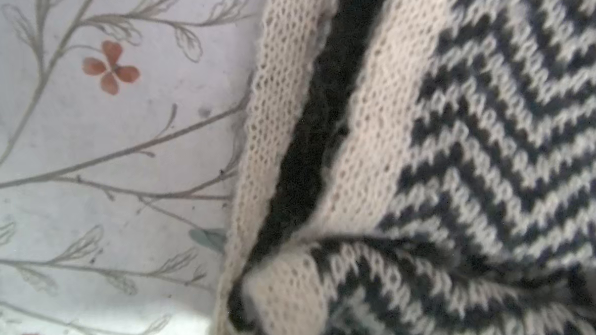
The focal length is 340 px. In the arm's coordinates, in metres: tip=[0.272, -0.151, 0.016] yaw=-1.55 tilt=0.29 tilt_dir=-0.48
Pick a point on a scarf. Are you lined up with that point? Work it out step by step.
Scarf: at (572, 89)
Spot straight below the gripper: (296, 293)
Error right in the picture ≈ 0.067 m
Error up in the picture ≈ 0.060 m
Picture right, in the arm's axes = (cos(yaw), sin(yaw)) = (cos(-1.55), sin(-1.55)) = (0.021, -1.000)
Picture up, in the arm's axes = (-sin(yaw), cos(yaw)) = (1.000, 0.021)
Move = error right * picture right + error up * picture up = 0.067 * (0.021, -1.000) + 0.060 * (1.000, 0.021) = (0.061, -0.066) m
Target = tip + move = (0.272, -0.151) + (0.061, -0.066) = (0.333, -0.217) m
Distance to move = sqrt(0.061^2 + (-0.066)^2) = 0.090 m
Lined up (within 0.02 m)? 0.090 >= 0.02, so no
